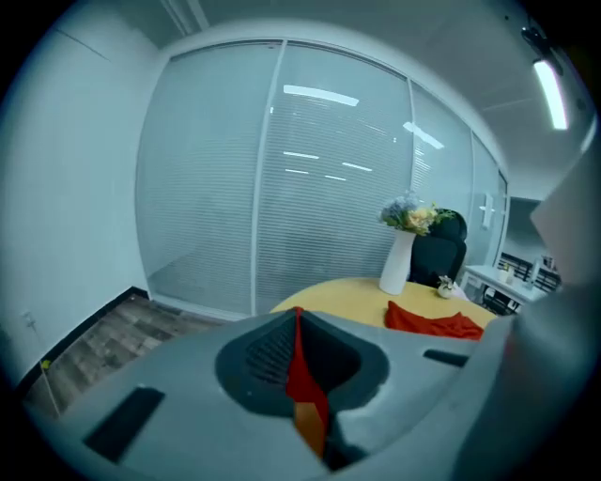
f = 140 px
Can you tell if the spot at pixel (228, 278) is closer to the camera than the spot at pixel (253, 161)?
Answer:
No
The spot at pixel (336, 176): more than 40cm from the lens or not?
Answer:
Yes
What distance separates the spot at pixel (197, 284) from the camera in centimeters?
Answer:
Approx. 92.1cm
The spot at pixel (399, 310) vs the spot at pixel (384, 144), which is nearer the lens?
Answer:
The spot at pixel (399, 310)
Estimate the distance between the camera and the spot at pixel (365, 181). Give it in centimeters.
Answer:
Approx. 85.1cm
